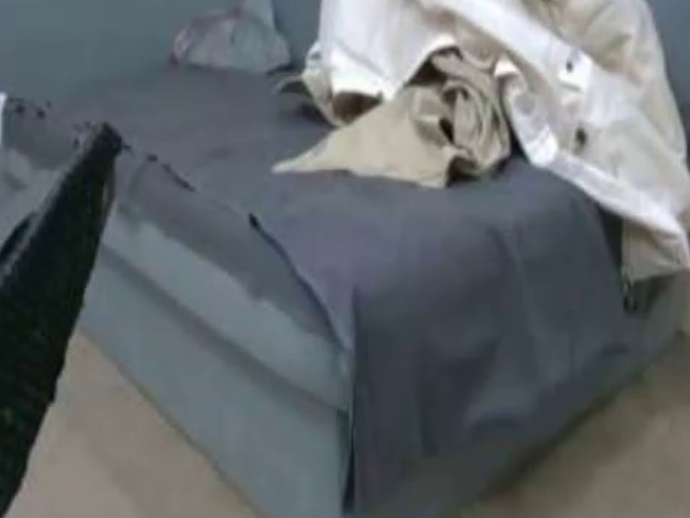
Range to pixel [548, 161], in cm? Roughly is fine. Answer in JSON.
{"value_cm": 91}

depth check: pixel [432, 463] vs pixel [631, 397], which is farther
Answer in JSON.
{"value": "pixel [631, 397]"}

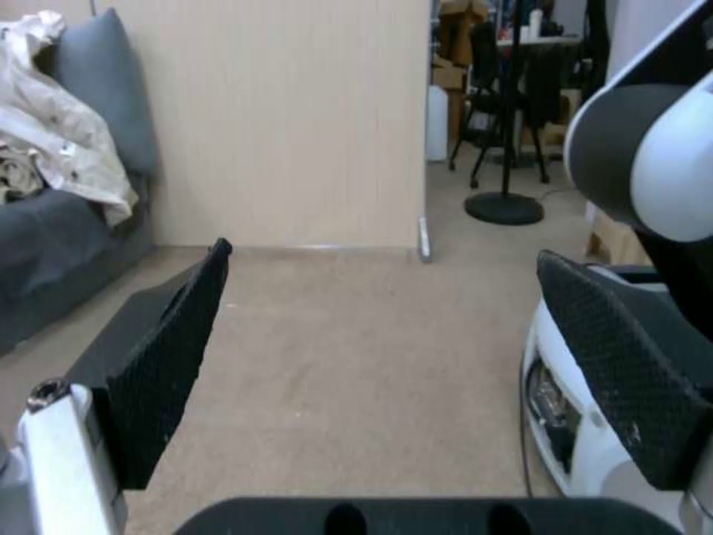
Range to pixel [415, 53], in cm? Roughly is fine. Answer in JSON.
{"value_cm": 132}

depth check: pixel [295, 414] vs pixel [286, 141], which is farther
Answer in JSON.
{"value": "pixel [286, 141]"}

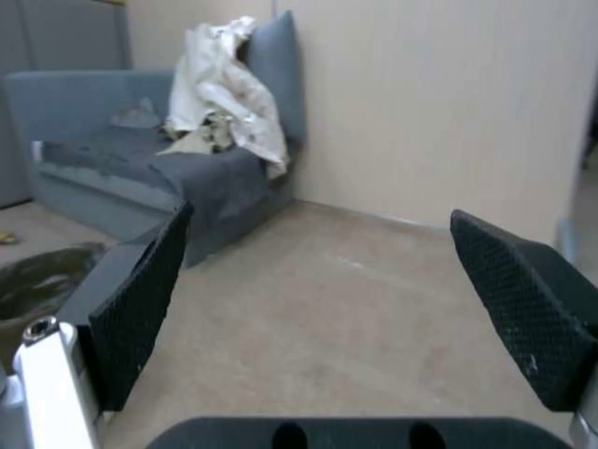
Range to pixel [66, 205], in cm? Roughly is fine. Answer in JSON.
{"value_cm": 154}

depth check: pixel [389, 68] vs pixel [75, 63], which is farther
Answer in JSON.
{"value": "pixel [75, 63]"}

